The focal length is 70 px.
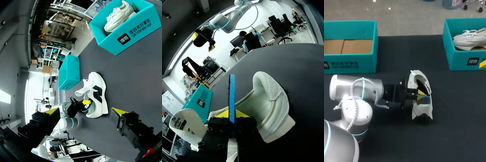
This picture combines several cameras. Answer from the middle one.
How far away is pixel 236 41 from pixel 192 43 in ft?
6.568

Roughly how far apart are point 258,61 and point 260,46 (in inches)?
68.05

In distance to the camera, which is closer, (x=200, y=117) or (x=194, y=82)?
(x=200, y=117)

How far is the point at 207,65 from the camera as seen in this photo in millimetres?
2341

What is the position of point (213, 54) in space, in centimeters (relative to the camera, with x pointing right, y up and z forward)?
(-120.4, 112.8, 265.8)

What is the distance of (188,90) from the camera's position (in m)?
2.681

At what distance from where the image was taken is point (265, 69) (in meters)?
0.331

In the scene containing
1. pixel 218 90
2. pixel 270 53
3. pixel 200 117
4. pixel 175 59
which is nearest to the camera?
pixel 200 117

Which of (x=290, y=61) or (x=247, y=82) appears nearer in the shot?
(x=290, y=61)

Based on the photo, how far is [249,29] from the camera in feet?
8.982

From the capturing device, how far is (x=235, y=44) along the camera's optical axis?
267.3 centimetres

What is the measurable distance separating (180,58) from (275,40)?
14.619 feet

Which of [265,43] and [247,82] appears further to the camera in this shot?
[265,43]

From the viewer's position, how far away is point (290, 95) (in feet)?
0.504

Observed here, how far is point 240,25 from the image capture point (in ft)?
8.518

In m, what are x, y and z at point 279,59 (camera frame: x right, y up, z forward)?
(0.177, 0.099, 0.297)

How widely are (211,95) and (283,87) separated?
1.826ft

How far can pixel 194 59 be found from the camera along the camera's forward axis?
8.116 feet

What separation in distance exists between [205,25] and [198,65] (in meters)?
1.973

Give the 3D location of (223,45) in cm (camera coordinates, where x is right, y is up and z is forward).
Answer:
(-75.8, 153.3, 266.9)

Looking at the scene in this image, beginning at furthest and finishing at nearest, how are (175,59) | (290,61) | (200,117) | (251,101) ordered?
(175,59) → (200,117) → (290,61) → (251,101)

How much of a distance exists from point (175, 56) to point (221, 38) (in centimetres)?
213.3

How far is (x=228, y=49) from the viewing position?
9.098 feet
